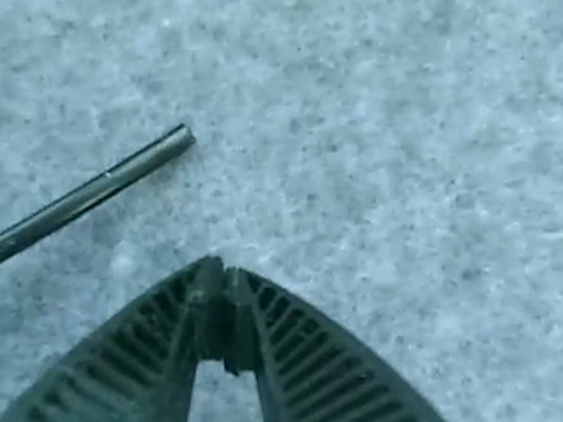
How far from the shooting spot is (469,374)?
134mm

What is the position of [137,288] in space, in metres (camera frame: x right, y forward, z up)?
(-0.031, 0.137, -0.016)

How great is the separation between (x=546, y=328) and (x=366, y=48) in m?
0.07

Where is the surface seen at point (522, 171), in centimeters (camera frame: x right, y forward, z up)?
(5.1, 13.4, 0.8)

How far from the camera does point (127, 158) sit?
13.7 cm

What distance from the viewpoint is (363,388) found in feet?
0.31

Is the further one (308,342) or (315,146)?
(315,146)

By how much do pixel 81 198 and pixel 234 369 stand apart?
50 mm

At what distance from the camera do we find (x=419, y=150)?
135 millimetres

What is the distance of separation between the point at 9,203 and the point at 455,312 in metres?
0.10

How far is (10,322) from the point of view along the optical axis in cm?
13.8

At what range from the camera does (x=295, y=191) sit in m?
0.14

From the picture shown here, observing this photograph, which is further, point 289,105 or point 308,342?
point 289,105

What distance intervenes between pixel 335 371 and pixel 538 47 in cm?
8.4

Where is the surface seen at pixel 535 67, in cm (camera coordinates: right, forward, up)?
(5.4, 13.5, 3.1)

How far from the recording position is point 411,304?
0.14 meters

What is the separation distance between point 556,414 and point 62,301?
105 millimetres

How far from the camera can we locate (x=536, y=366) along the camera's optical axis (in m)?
0.13

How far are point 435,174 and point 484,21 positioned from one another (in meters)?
0.04

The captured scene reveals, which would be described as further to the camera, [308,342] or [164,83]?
[164,83]

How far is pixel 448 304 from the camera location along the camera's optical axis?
0.14 m
